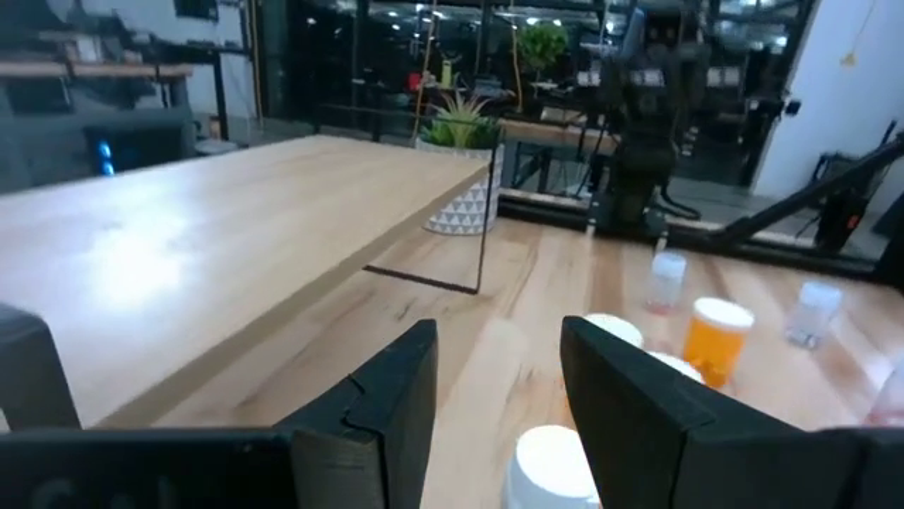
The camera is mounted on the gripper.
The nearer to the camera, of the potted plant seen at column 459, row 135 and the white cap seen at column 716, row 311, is the white cap.
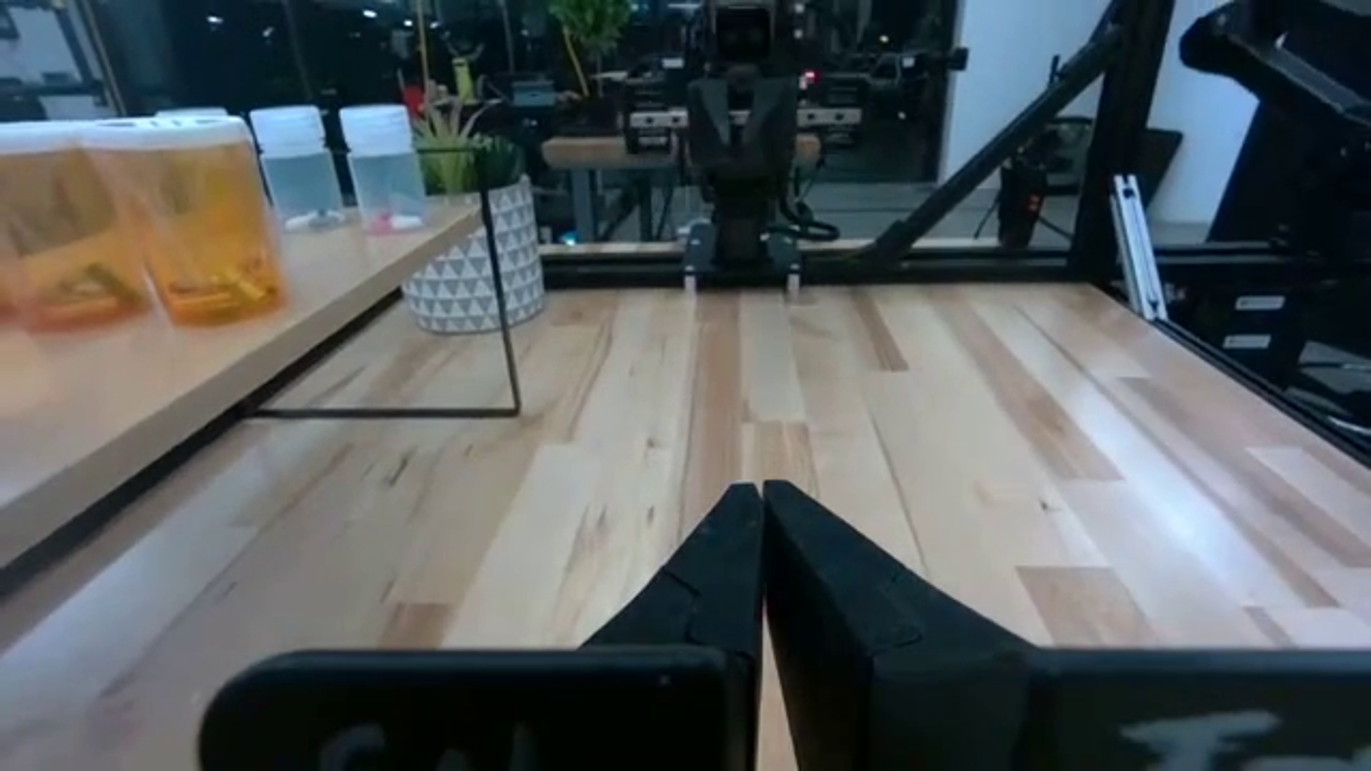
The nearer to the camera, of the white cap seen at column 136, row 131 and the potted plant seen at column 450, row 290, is the white cap.
